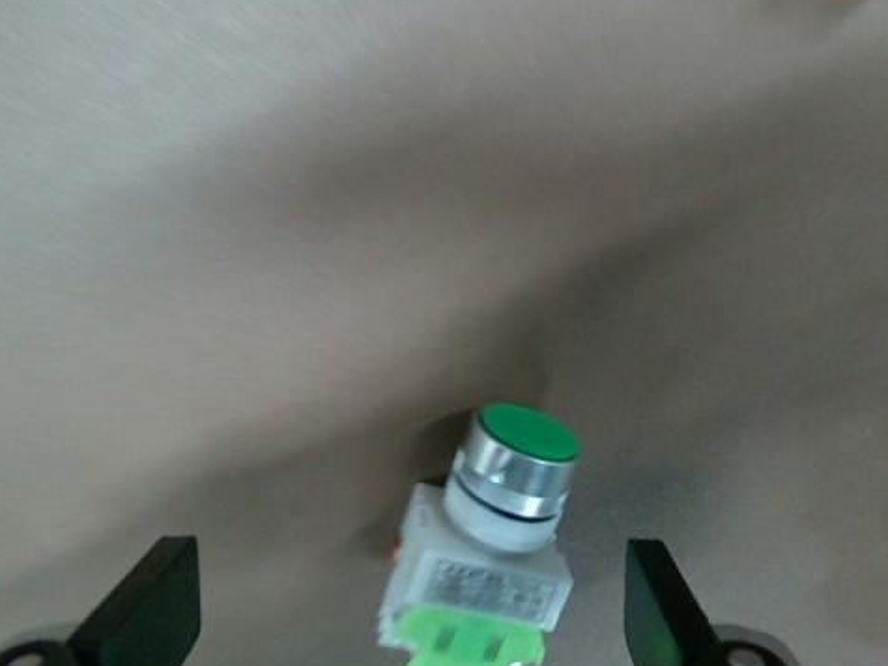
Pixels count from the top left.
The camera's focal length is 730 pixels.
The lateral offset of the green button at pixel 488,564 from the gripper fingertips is 1.7 cm to the right.
